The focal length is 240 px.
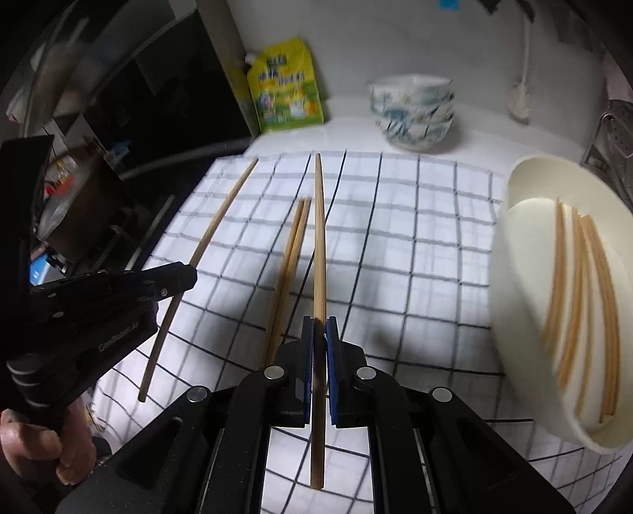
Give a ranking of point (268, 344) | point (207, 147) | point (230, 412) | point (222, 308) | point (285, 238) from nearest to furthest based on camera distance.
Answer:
point (230, 412)
point (268, 344)
point (222, 308)
point (285, 238)
point (207, 147)

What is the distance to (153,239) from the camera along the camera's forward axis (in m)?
0.32

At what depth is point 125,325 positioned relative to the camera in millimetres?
79

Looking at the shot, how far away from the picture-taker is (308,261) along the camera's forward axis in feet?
0.77

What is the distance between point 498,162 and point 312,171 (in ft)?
0.91

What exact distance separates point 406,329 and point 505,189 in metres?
0.14

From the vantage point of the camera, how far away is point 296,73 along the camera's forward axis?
1.027 ft

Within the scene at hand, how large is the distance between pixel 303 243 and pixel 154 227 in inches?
10.81

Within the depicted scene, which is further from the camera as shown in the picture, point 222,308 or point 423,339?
point 222,308

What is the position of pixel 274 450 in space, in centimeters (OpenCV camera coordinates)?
(-3.3, 14.1, 14.9)

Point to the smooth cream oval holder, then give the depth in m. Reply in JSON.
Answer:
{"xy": [518, 253], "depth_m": 0.164}

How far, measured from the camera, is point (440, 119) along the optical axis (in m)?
0.23

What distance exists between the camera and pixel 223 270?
0.819 ft

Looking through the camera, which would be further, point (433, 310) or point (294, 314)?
point (294, 314)

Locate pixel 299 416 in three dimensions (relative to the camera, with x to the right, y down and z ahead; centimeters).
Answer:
(-0.6, 4.5, 6.6)

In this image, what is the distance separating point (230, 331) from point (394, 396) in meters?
0.18

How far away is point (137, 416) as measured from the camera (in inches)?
6.87

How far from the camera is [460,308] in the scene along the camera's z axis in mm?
179
